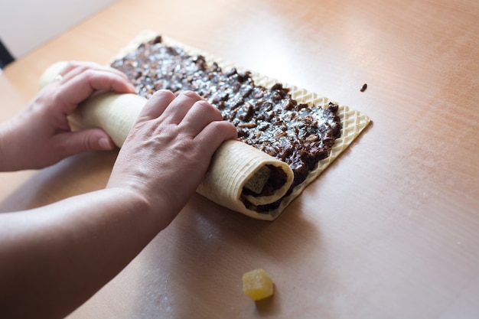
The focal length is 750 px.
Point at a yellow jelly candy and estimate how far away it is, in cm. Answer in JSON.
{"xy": [257, 284], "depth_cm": 65.1}
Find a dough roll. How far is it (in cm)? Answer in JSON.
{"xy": [226, 166], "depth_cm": 69.4}
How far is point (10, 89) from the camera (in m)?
1.039
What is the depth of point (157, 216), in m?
0.660
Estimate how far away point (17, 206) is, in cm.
83.0
